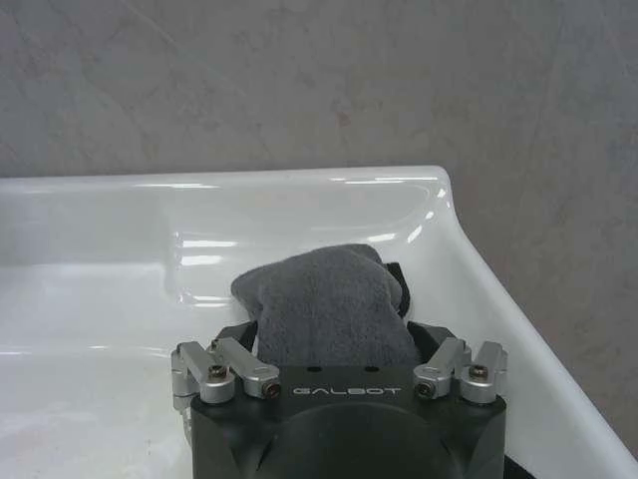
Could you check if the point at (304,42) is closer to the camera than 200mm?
no
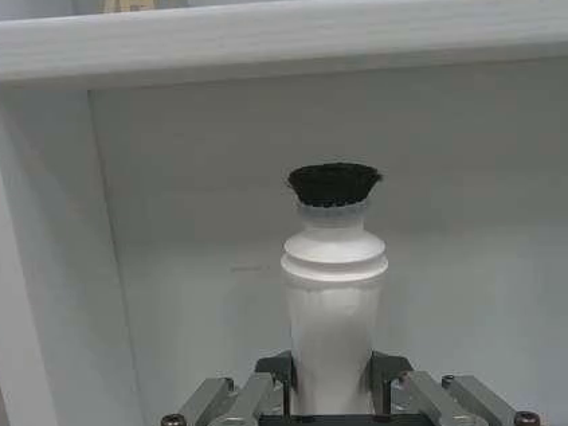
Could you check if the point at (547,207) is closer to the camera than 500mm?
yes
